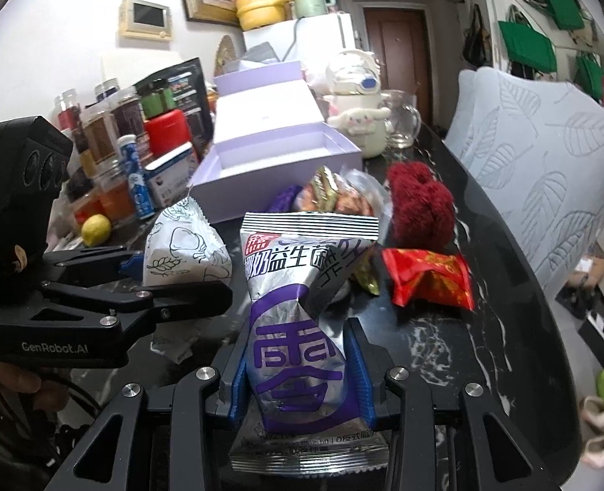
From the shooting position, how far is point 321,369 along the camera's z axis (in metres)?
0.077

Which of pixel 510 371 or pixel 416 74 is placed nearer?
pixel 510 371

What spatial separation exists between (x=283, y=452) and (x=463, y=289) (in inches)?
6.24

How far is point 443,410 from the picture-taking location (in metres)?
0.058

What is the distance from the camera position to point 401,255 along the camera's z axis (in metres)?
0.188

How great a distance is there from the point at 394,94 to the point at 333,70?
12.5 cm

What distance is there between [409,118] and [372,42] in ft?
12.254

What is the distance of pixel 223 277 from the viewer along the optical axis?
4.88 inches

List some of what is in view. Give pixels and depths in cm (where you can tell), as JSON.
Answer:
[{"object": "red foil packet", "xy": [429, 279], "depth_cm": 16.3}, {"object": "leaf-patterned cushion", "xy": [551, 158]}, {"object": "black marble counter", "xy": [455, 346], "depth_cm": 14.4}, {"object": "lemon", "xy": [96, 229], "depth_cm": 32.3}]

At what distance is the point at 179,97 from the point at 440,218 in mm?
609

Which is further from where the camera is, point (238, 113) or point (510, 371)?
point (238, 113)

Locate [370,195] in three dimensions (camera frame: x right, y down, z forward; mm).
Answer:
(65, -48, 237)

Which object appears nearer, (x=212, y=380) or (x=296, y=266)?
(x=212, y=380)

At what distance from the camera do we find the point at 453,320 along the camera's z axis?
16.1 centimetres

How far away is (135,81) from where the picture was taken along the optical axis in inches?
19.83

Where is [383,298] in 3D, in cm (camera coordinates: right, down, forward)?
(6.3, 4.1, 19.0)

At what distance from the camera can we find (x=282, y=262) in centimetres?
9.5

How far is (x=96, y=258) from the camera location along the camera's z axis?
0.134 m
